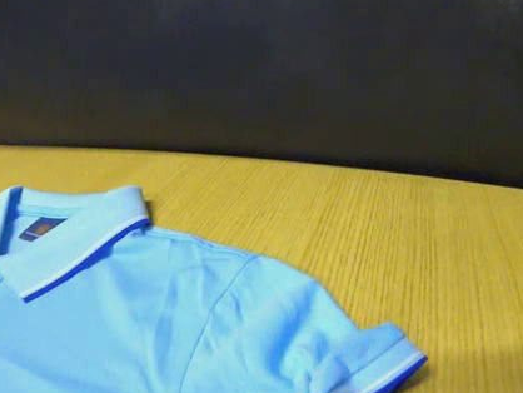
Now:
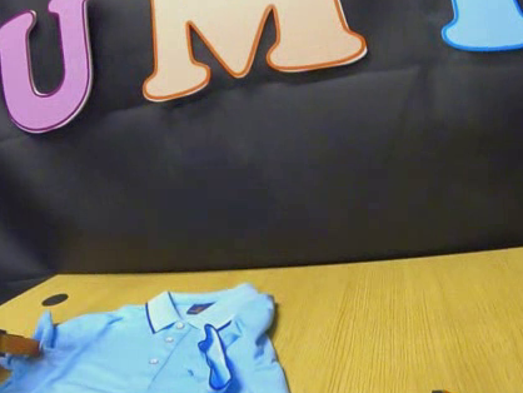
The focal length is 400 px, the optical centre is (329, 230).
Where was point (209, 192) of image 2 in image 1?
[106, 26]
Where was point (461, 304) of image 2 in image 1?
out of view
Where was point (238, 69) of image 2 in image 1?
out of view
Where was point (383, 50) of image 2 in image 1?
out of view
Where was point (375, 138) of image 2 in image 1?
out of view
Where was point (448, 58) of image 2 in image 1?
out of view
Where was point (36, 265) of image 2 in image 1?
out of view
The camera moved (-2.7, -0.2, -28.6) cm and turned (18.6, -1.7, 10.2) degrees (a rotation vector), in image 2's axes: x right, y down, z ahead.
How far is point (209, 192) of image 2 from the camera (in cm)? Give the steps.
Same point in image 1: (106, 26)
Lens distortion: too large to triangulate
Depth ≈ 61.3 cm
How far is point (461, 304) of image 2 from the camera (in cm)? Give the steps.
Same point in image 1: out of view, so can't triangulate
Depth ≈ 44.5 cm
